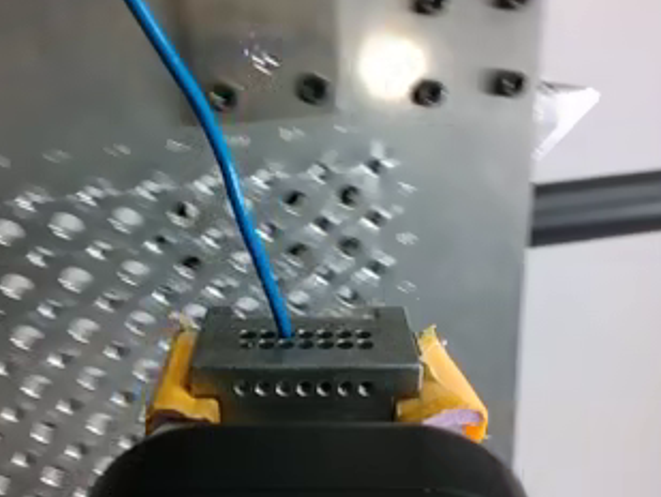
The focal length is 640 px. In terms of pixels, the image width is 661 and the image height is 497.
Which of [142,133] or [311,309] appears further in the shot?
[311,309]

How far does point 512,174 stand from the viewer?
24.8 cm

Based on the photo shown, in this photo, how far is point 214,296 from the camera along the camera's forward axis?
237mm

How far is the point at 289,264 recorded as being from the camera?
0.786 feet

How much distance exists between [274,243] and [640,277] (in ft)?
0.59

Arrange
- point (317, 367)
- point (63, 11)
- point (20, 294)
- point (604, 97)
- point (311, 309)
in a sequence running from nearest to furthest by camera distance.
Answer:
point (317, 367) < point (63, 11) < point (20, 294) < point (311, 309) < point (604, 97)

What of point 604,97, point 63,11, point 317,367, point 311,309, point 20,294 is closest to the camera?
point 317,367

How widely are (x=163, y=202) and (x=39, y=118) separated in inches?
1.87

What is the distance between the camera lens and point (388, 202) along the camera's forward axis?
24.1 cm

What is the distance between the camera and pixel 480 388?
0.27 meters

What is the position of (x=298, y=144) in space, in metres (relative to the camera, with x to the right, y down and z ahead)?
(-0.011, -0.037, 0.227)

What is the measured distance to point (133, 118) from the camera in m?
0.21

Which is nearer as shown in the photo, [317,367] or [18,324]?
[317,367]

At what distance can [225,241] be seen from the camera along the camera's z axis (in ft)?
0.76

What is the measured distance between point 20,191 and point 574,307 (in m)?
0.24

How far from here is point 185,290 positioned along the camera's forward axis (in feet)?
0.77

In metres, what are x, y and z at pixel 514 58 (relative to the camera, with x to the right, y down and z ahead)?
(0.065, -0.067, 0.235)

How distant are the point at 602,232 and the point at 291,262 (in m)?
0.15

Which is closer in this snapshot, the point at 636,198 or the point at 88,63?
the point at 88,63

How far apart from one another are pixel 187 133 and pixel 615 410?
0.825 feet

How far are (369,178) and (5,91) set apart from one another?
0.12 meters

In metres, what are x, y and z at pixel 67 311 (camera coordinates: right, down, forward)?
(-0.095, 0.023, 0.227)

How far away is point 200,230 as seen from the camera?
229 mm
